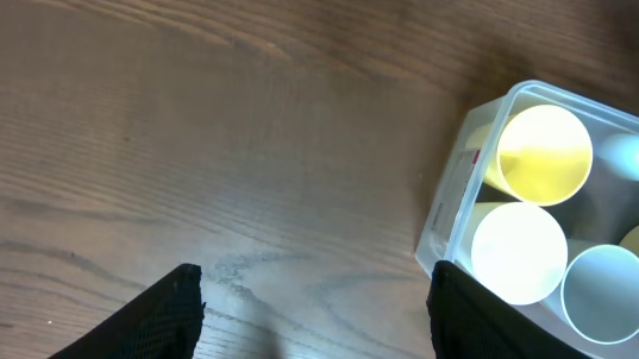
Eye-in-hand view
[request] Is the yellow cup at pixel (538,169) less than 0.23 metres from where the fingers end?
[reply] no
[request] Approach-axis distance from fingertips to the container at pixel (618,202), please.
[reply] 252 millimetres forward.
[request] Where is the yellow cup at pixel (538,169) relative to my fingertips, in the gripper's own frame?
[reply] Move 195 millimetres right, 88 millimetres down and 211 millimetres forward.
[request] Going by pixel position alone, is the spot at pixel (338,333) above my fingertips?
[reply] No.
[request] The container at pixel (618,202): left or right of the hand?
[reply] My answer: right.
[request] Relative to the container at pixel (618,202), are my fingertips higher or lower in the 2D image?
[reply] The fingertips are lower in the 2D image.
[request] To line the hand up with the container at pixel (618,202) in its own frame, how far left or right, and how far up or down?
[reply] The in-plane displacement from the gripper axis to the container at pixel (618,202) amounts to 314 millimetres right and 150 millimetres down.
